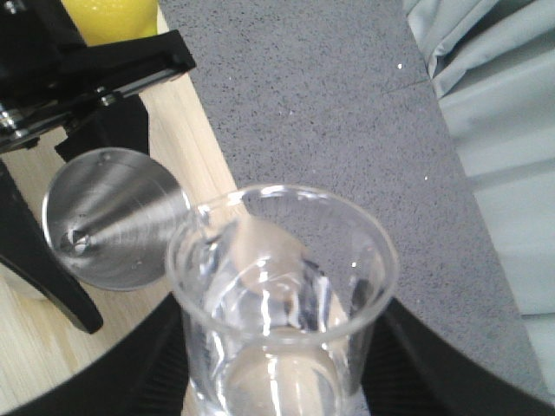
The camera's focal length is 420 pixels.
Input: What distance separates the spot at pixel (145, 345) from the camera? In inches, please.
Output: About 3.3 in from the camera.
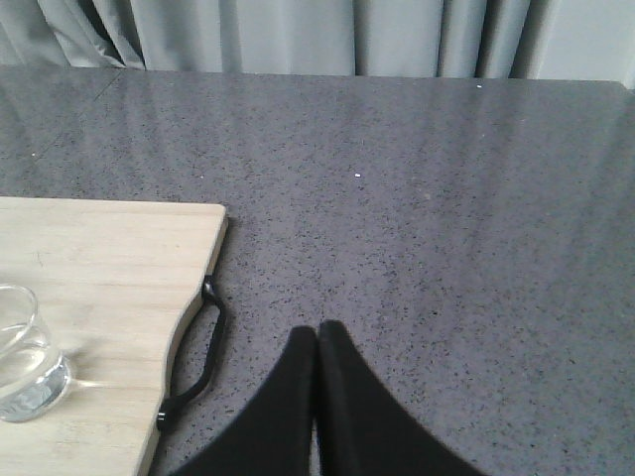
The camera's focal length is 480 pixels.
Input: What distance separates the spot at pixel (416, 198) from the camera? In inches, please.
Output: About 17.7 in from the camera.
